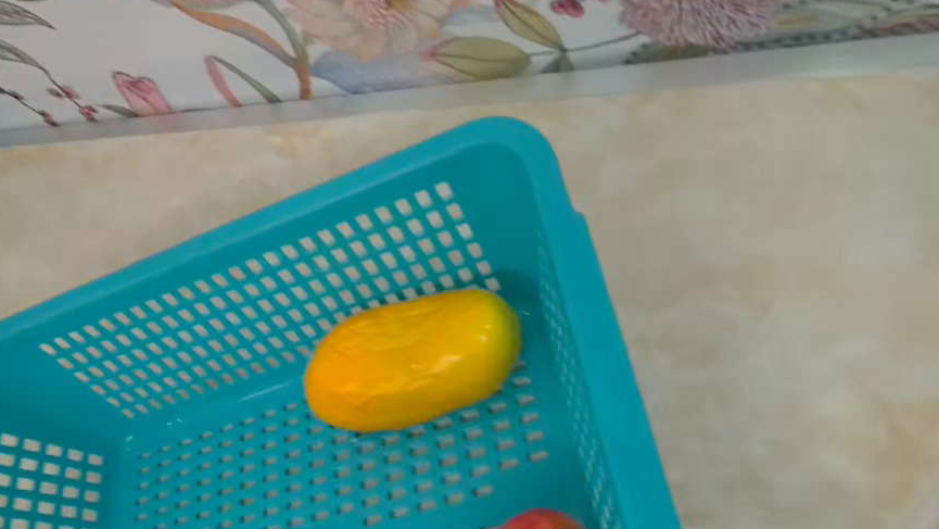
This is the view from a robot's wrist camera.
Query: How far from the camera would you say the yellow fruit at 423,355 is? I need it in mm. Roughly is fine.
Result: 344 mm
Query: Please estimate the real-world length of the yellow fruit at 423,355, taking its longest visible dimension. I need it in mm. Roughly is fine.
Result: 112 mm
